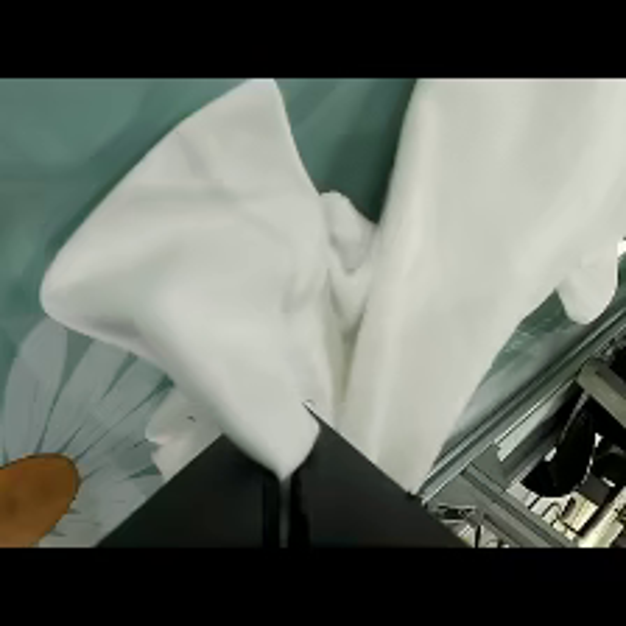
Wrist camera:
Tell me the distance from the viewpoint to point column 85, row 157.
14.5 cm.
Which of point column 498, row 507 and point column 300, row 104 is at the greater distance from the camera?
Point column 498, row 507.
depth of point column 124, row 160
15.1 cm.
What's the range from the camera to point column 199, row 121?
15.6 cm.
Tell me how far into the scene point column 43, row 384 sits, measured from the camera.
17.2 cm.
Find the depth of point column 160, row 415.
20.8 cm.
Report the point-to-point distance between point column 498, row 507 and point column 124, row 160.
35.7 cm.
